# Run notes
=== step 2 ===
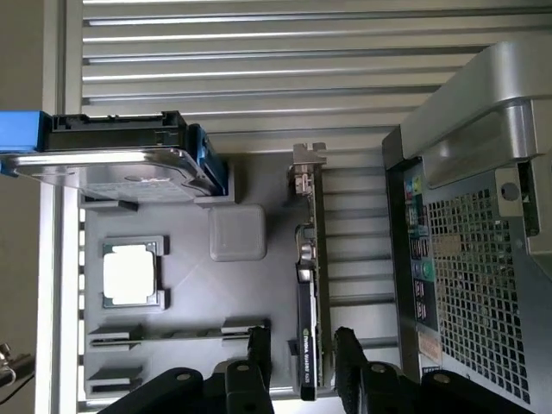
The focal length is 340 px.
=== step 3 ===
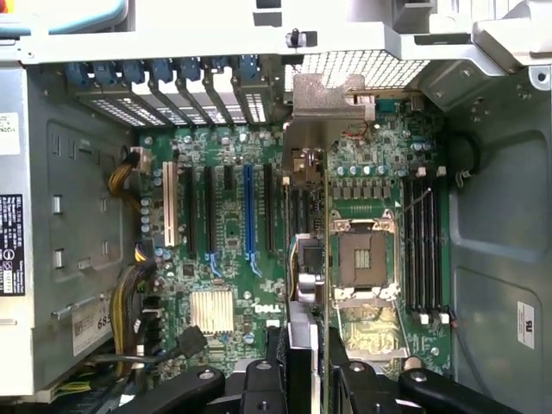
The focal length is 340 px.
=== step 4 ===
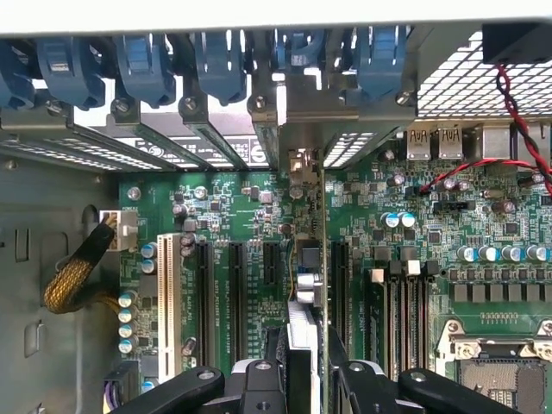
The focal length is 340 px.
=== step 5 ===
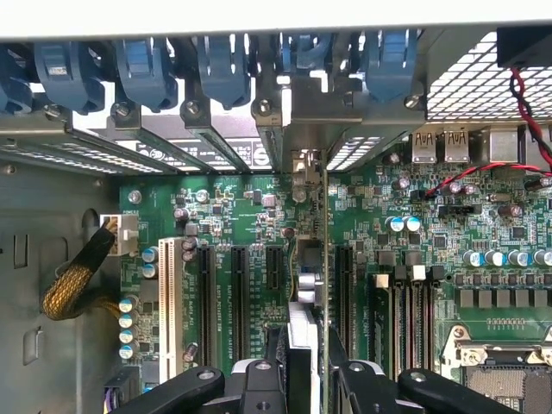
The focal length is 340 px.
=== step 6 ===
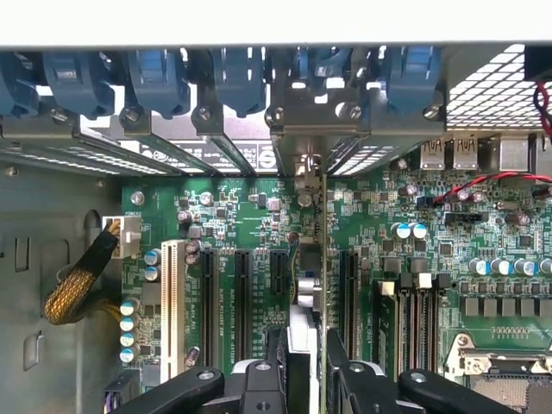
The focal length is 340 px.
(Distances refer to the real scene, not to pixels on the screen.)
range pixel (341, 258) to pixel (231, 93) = 5.5 in.
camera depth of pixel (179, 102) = 3.3 in.
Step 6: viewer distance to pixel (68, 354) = 6.6 in.
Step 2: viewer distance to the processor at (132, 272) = 11.4 in.
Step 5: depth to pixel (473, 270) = 7.9 in.
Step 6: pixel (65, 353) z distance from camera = 6.5 in.
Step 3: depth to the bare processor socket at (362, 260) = 13.9 in.
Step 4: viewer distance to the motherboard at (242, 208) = 8.2 in.
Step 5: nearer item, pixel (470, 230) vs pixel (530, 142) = Pixel (530, 142).
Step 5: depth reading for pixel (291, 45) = 3.5 in.
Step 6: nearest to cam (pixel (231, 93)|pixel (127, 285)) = Pixel (231, 93).
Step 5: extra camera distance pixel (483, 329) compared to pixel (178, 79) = 4.2 in.
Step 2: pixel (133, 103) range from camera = 12.9 in.
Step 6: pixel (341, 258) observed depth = 7.9 in.
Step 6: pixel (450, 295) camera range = 7.8 in.
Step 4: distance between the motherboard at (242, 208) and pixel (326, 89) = 4.8 in.
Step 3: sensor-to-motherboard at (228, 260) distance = 14.1 in.
